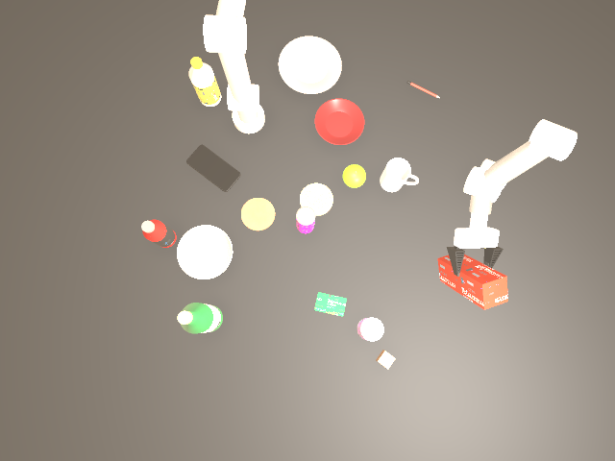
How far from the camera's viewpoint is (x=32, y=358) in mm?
1360

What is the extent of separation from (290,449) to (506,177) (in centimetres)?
91.6

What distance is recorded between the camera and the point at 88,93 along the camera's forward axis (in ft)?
4.941

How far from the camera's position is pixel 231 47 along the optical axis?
1.023m

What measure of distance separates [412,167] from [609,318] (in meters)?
0.747

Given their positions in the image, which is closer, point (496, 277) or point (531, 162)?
point (531, 162)

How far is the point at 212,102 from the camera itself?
1479 millimetres

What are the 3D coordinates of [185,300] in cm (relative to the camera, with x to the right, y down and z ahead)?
(-34.5, 19.9, 139.3)

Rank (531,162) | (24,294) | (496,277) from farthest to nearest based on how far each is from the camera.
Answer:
(24,294)
(496,277)
(531,162)

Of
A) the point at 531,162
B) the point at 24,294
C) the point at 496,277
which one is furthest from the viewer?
the point at 24,294

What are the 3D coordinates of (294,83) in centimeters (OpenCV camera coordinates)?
(-3.9, -46.3, 151.0)

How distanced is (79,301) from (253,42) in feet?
3.080

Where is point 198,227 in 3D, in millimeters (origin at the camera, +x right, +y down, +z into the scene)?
(-309, -10, 1386)

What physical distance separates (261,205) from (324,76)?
0.462 m

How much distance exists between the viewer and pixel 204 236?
55.76 inches

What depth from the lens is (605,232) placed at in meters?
1.445

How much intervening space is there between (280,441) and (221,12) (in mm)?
1088

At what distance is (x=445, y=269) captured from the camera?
50.30 inches

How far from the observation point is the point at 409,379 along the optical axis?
4.454 ft

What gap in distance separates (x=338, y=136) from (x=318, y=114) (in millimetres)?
91

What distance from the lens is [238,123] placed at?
1.458 metres

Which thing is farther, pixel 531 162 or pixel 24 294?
pixel 24 294
